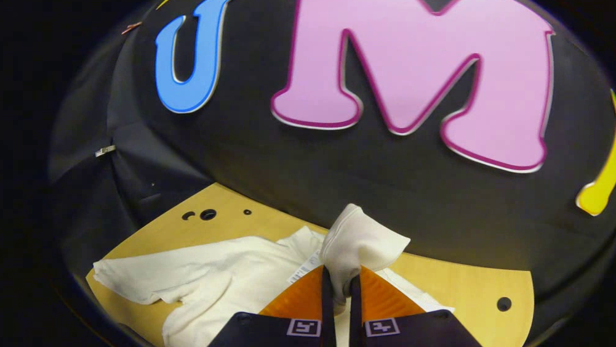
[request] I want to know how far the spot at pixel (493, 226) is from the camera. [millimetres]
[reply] Looks like 219 millimetres.
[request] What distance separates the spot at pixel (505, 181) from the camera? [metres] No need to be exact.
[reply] I'd estimate 0.17 metres.
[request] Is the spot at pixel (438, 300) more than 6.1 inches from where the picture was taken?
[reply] yes
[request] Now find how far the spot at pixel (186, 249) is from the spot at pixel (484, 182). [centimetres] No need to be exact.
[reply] Somewhere around 64 centimetres.
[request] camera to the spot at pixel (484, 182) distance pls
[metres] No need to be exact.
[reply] About 0.19 metres.
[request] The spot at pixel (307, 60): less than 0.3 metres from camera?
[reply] yes
